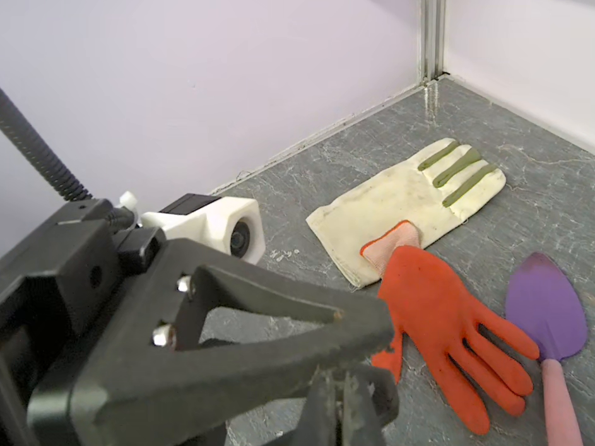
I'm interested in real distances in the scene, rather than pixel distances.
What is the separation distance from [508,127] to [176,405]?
2.109 ft

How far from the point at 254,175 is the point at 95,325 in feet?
1.764

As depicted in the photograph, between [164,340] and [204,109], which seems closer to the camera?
[164,340]

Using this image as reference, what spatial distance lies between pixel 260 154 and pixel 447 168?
29.5cm

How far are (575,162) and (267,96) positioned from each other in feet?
1.466

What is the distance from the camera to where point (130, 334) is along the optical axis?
0.373 feet

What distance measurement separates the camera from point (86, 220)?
13.3cm

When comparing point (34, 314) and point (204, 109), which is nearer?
point (34, 314)

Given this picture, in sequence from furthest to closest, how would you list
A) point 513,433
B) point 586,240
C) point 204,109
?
point 204,109 → point 586,240 → point 513,433

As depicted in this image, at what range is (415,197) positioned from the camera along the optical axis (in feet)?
1.764

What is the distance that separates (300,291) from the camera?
141mm

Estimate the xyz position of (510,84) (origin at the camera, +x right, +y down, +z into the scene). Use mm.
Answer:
(351, -212, 647)

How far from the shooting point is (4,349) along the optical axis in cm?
10.0

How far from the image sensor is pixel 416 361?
418 mm

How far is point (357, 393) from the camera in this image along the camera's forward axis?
8.9 cm

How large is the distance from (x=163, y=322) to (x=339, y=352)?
4.8cm

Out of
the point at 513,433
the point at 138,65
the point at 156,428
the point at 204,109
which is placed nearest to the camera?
the point at 156,428

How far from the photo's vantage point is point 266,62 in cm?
61.1

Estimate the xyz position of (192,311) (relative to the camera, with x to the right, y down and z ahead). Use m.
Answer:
(-0.031, 0.024, 0.135)

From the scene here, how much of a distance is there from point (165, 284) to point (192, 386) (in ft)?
0.119

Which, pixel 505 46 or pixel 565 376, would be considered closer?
pixel 565 376

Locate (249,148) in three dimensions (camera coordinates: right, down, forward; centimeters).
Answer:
(-7.3, -11.3, 67.0)

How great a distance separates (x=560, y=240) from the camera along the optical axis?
469 millimetres
